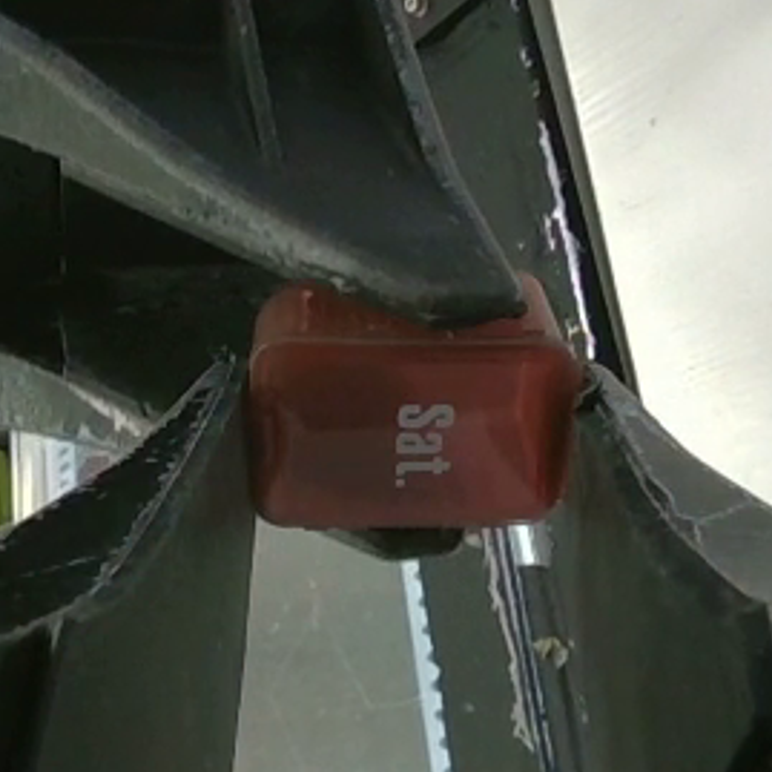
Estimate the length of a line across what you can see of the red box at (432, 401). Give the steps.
True span ≈ 3.7 cm
Endpoints: (251, 401), (575, 401)
Span in the image = 575 - 251 = 324 px
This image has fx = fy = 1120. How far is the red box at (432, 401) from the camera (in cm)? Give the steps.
Distance = focal length · true span / span in the image = 1120 · 3.7 / 324 = 12.8 cm
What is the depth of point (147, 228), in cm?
19.6
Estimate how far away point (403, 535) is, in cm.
14.2
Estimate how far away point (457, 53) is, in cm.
47.5
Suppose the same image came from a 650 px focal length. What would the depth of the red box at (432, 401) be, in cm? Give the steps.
Distance = focal length · true span / span in the image = 650 · 3.7 / 324 = 7.4 cm
